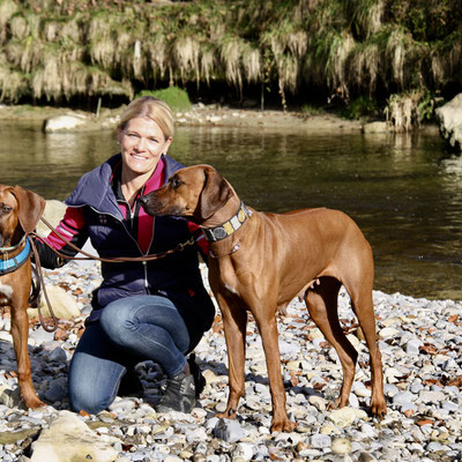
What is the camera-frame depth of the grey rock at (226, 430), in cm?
361.0
